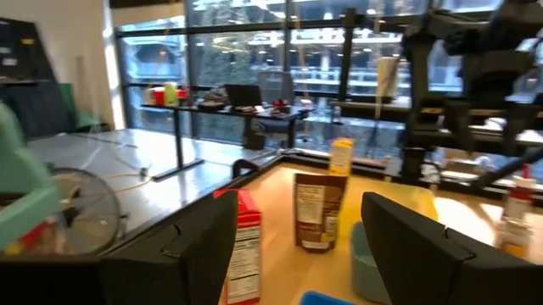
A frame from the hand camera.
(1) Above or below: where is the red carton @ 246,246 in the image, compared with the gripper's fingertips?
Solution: below
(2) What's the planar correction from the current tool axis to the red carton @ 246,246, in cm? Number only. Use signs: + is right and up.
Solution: -4, -13
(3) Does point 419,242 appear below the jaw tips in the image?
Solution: yes
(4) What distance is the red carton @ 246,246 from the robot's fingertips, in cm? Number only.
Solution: 20
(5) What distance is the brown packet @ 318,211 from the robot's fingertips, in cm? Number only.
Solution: 32
